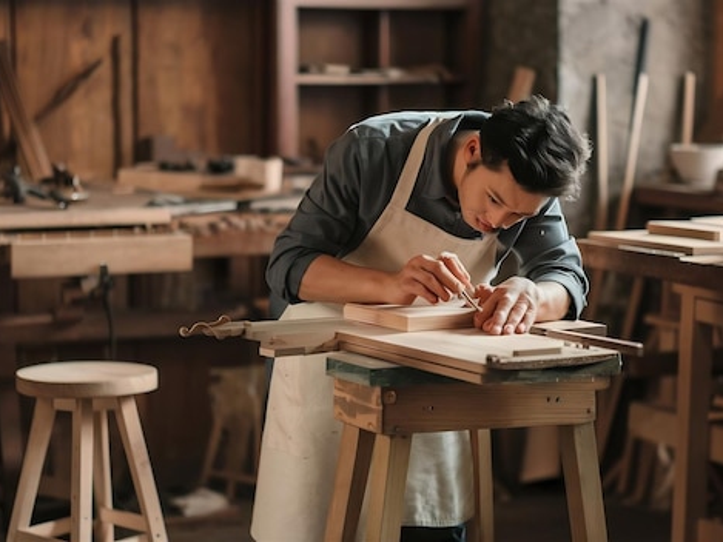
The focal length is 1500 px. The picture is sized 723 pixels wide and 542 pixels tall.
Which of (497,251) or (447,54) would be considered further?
(447,54)

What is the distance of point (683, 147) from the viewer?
5.73 metres

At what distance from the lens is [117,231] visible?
4.89 metres

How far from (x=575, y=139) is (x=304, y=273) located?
0.69 metres

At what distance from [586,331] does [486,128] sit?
0.48 meters

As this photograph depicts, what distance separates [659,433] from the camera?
508 cm

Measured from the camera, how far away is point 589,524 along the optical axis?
3.11 m

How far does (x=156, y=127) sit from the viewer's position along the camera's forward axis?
19.6 feet

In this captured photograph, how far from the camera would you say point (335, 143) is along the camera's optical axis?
11.2ft

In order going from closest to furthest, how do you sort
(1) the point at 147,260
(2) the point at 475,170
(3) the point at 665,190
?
(2) the point at 475,170 < (1) the point at 147,260 < (3) the point at 665,190

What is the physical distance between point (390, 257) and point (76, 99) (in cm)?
269

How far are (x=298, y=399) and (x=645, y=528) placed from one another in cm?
237

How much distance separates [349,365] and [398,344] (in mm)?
107

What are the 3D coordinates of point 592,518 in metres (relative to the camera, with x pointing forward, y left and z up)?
(3.12, -0.48, -0.52)

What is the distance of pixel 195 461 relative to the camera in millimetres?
6057

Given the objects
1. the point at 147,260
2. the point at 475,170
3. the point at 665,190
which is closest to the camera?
the point at 475,170

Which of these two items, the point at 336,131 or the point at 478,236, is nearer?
the point at 478,236

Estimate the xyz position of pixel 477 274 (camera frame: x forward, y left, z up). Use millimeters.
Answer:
(3520, -272, -9)

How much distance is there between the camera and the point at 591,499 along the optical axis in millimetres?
3122

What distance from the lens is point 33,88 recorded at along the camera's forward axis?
18.9 ft

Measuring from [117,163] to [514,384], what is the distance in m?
3.27

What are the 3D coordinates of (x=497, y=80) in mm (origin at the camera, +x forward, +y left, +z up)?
(6102, -554, 778)
